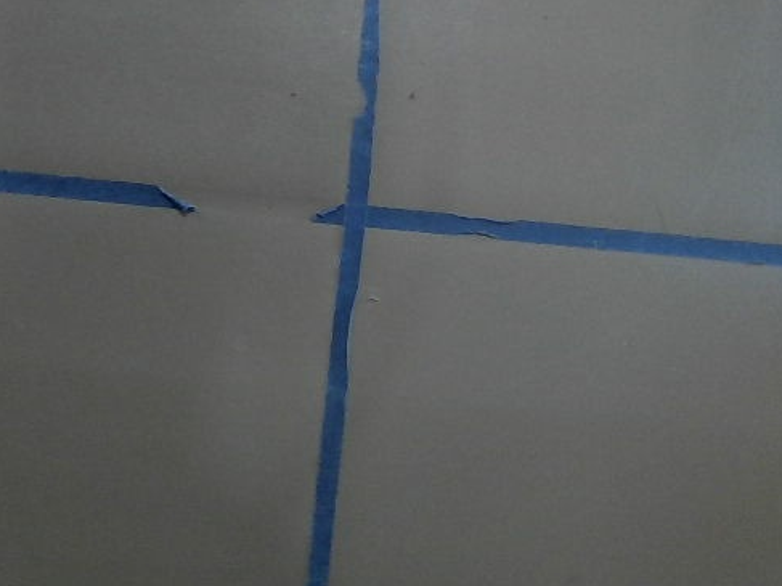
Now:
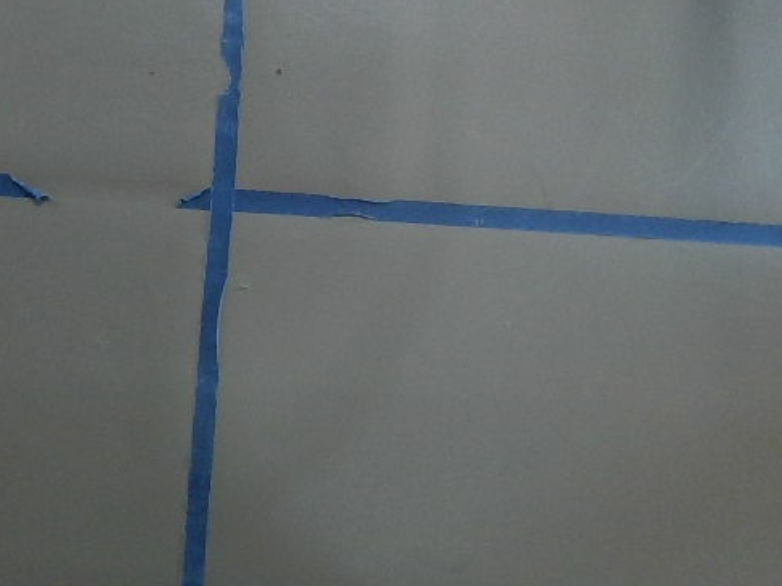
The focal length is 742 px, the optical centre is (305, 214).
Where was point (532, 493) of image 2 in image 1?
[646, 509]
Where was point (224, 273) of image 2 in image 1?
[355, 285]
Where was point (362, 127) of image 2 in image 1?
[488, 151]
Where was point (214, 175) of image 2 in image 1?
[348, 192]
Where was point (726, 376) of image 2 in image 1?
out of view
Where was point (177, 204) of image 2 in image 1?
[313, 218]
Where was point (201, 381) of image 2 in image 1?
[332, 388]
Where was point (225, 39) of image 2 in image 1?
[362, 65]
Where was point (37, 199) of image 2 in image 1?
[184, 210]
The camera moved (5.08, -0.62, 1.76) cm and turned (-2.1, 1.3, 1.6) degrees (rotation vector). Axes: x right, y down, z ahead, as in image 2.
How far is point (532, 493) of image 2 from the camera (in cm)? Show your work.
Match in image 1: (646, 509)
Lens distortion: small
Corrected for the turn = (646, 509) rotated by (2.1, -1.3, -1.6) degrees = (629, 466)
Parallax in x = 629 - 532 = 97 px
Pixels from centre = 629 - 305 = 324 px
Depth = (focal length * move right - pixels from centre * move ahead) / parallax = (742 * 5.08 - 324 * 1.76) / 97 = (3769.36 - 570.24) / 97 = 3199.12 / 97 = 33.0 cm
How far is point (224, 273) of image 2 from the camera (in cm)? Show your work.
Match in image 1: (355, 285)
Lens distortion: small
Corrected for the turn = (355, 285) rotated by (2.1, -1.3, -1.6) degrees = (340, 256)
Parallax in x = 340 - 224 = 116 px
Pixels from centre = 340 - 305 = 35 px
Depth = (focal length * move right - pixels from centre * move ahead) / parallax = (742 * 5.08 - 35 * 1.76) / 116 = (3769.36 - 61.6) / 116 = 3707.76 / 116 = 32.0 cm
